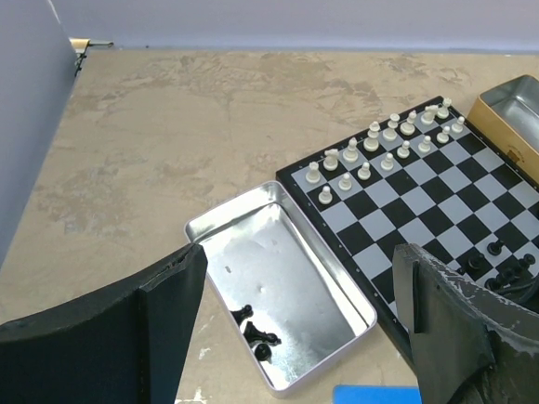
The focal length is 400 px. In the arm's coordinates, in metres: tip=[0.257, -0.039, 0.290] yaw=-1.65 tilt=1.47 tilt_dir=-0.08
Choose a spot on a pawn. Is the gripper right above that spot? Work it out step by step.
Pawn: pixel (364, 174)
Spot straight below the gripper: (297, 380)
Error right in the image ≈ 0.074 m
Error up in the image ≈ 0.237 m
Image right, in the arm's axes = (cos(yaw), sin(yaw)) = (cos(-1.65), sin(-1.65)) = (-0.079, -0.997)
Image up, in the arm's axes = (-sin(yaw), cos(yaw)) = (0.997, -0.079)
Move = error right · image right + error up · image up = 0.074 · (-0.079, -0.997) + 0.237 · (0.997, -0.079) = (0.230, -0.093) m
Target = tip + move = (0.257, -0.039) + (0.230, -0.093) = (0.487, -0.132) m
Length of the move = √(0.230² + (-0.093)²) = 0.248 m
Lined up (within 0.02 m)? 0.248 ≥ 0.02, so no
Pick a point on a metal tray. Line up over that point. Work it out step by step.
Metal tray: pixel (277, 271)
Spot straight below the gripper: (297, 380)
Error right in the image ≈ -0.026 m
Error up in the image ≈ 0.115 m
Image right, in the arm's axes = (cos(yaw), sin(yaw)) = (cos(-1.65), sin(-1.65)) = (-0.079, -0.997)
Image up, in the arm's axes = (-sin(yaw), cos(yaw)) = (0.997, -0.079)
Move = error right · image right + error up · image up = -0.026 · (-0.079, -0.997) + 0.115 · (0.997, -0.079) = (0.117, 0.017) m
Target = tip + move = (0.257, -0.039) + (0.117, 0.017) = (0.374, -0.022) m
Length of the move = √(0.117² + 0.017²) = 0.118 m
Lined up to begin with (within 0.02 m)? 0.118 ≥ 0.02, so no
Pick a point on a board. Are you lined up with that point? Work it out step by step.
Board: pixel (454, 200)
Spot straight below the gripper: (297, 380)
Error right in the image ≈ 0.183 m
Error up in the image ≈ 0.208 m
Image right, in the arm's axes = (cos(yaw), sin(yaw)) = (cos(-1.65), sin(-1.65)) = (-0.079, -0.997)
Image up, in the arm's axes = (-sin(yaw), cos(yaw)) = (0.997, -0.079)
Move = error right · image right + error up · image up = 0.183 · (-0.079, -0.997) + 0.208 · (0.997, -0.079) = (0.193, -0.199) m
Target = tip + move = (0.257, -0.039) + (0.193, -0.199) = (0.450, -0.238) m
Length of the move = √(0.193² + (-0.199)²) = 0.277 m
Lined up (within 0.02 m)? 0.277 ≥ 0.02, so no
